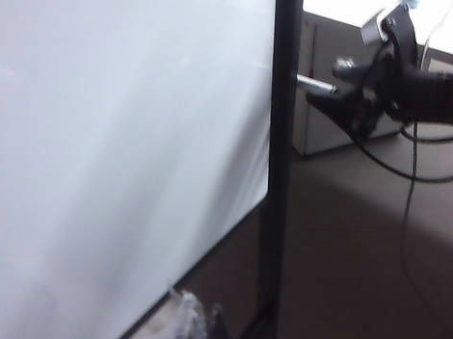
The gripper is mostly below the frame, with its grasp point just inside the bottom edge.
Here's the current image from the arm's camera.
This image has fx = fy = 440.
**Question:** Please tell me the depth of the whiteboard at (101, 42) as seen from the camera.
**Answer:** 31.9 centimetres

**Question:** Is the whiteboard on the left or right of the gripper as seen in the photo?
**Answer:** left

